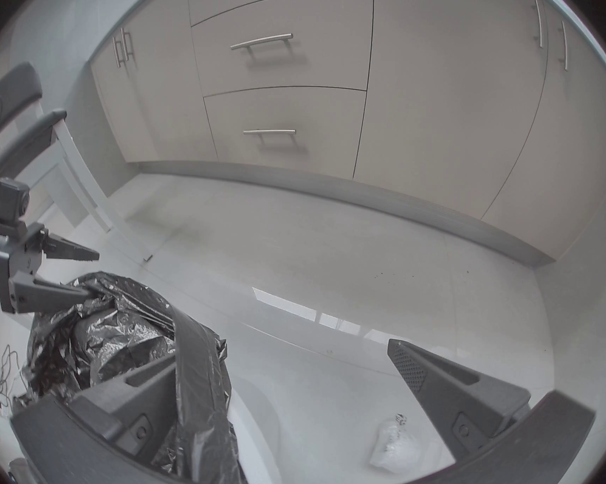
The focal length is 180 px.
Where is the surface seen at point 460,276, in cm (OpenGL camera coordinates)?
(42.3, -8.8, -39.4)

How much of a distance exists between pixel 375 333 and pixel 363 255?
0.189 metres

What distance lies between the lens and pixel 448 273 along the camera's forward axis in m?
0.402

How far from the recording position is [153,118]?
49.6 cm

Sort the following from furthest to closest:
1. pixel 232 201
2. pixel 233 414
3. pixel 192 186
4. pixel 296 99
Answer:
pixel 192 186 > pixel 232 201 > pixel 296 99 > pixel 233 414

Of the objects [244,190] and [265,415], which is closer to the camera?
[265,415]

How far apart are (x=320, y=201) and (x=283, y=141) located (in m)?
0.224

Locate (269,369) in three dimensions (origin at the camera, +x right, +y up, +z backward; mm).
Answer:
(-57, -219, -269)

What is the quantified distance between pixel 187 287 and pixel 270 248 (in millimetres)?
222

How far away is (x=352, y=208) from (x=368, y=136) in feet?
0.780

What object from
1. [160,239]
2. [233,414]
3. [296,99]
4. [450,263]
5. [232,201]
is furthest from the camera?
[232,201]

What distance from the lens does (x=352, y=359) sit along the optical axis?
281mm

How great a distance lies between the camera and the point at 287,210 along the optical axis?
0.561m

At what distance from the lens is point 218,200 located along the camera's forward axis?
0.608 meters

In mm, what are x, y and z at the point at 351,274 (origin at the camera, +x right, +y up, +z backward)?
(111, -73, -405)

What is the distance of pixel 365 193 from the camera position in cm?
54.0

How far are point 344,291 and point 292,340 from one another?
148mm

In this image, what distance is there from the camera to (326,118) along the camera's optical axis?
37.9 cm

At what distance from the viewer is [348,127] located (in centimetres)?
37.8

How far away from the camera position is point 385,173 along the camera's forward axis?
1.389 feet

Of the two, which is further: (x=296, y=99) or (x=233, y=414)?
(x=296, y=99)

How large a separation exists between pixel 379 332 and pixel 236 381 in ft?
0.910
